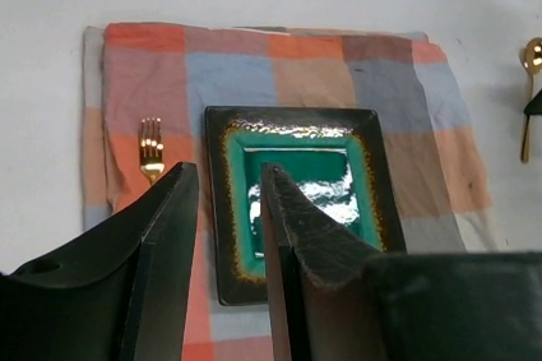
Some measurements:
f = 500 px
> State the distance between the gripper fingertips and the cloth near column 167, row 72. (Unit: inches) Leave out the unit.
16.5
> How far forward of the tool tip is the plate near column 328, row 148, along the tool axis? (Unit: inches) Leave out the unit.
9.8
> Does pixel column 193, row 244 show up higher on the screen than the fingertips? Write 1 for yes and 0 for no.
0
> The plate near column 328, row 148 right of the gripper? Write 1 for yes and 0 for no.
1
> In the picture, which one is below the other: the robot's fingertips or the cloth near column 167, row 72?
the robot's fingertips
